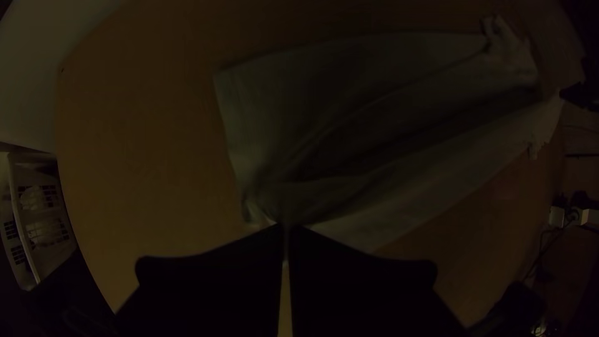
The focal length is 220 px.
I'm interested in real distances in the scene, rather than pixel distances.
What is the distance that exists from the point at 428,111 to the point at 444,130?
0.027 meters

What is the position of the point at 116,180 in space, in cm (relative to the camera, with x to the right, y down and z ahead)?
(-18.7, 1.0, 18.5)

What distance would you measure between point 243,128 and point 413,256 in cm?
21.8

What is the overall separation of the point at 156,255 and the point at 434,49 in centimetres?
39.5

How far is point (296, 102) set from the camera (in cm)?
18.3

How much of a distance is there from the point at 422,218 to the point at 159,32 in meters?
0.352

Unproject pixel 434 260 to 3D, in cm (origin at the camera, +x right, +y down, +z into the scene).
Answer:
(17.1, 10.3, 18.9)

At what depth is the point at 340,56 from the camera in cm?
18.3

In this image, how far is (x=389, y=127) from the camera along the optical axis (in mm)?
169

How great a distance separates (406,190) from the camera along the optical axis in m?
0.165

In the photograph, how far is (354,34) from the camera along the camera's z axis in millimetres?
184

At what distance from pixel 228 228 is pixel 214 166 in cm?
5.7

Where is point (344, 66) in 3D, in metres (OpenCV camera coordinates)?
(0.055, -0.099, 0.183)

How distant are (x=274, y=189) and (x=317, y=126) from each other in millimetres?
61

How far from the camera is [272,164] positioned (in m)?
0.168

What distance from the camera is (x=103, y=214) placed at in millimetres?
186

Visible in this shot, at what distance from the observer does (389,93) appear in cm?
18.3

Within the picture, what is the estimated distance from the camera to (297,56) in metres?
0.183
